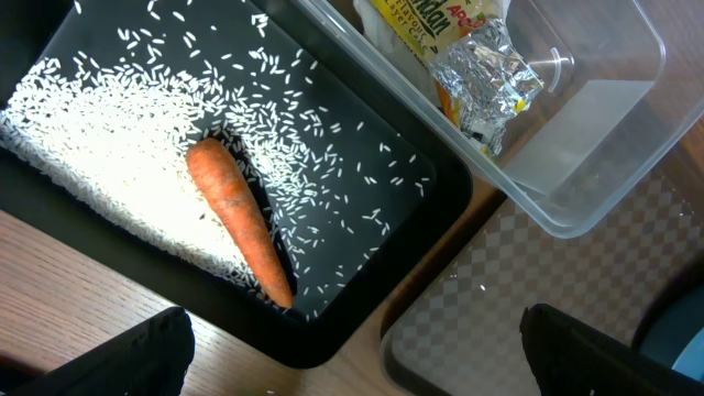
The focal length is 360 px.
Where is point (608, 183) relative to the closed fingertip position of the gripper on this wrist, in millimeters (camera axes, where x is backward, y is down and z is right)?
(-92, -42, 136)

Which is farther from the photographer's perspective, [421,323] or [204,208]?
[421,323]

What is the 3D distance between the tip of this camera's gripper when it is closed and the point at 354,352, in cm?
23.8

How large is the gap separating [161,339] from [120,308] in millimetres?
232

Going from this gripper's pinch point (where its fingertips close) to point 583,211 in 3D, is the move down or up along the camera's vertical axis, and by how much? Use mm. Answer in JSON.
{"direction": "up", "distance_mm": 27}

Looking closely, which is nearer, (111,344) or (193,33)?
(111,344)

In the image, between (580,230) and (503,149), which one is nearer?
(580,230)

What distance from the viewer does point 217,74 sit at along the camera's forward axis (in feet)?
0.743

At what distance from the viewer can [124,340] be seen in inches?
2.93

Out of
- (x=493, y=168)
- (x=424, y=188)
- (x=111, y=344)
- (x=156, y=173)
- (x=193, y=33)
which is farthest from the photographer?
(x=424, y=188)

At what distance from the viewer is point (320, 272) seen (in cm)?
28.0

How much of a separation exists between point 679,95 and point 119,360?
0.873 feet

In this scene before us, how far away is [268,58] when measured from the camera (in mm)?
229

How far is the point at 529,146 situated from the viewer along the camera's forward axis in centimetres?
26.8

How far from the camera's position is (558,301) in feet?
1.068

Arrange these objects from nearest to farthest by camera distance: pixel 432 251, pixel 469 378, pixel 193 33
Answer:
1. pixel 193 33
2. pixel 432 251
3. pixel 469 378

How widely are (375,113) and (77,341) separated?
28.5 cm

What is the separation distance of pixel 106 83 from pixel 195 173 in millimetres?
79

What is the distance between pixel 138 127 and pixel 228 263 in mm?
111

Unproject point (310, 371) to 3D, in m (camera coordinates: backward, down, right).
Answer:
(-0.311, 0.150, -0.038)

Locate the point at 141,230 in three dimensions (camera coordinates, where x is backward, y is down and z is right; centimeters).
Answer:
(-24.7, 2.2, -14.8)

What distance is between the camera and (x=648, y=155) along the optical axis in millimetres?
180

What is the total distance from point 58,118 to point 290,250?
0.560 feet

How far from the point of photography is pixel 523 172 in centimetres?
24.8

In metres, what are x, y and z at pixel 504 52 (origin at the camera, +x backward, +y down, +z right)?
(-0.216, -0.089, 0.091)

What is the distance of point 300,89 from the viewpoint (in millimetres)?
238

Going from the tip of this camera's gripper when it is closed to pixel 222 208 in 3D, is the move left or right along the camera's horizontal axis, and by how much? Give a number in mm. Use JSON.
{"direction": "left", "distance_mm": 83}
